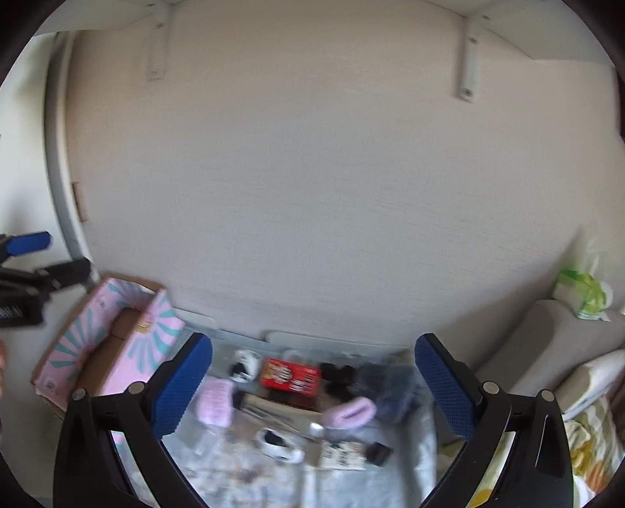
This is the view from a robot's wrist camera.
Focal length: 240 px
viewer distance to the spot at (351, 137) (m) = 0.235
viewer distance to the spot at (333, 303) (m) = 0.367
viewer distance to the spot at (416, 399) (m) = 0.296
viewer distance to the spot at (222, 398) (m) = 0.288
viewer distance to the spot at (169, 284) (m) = 0.383
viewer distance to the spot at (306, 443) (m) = 0.269
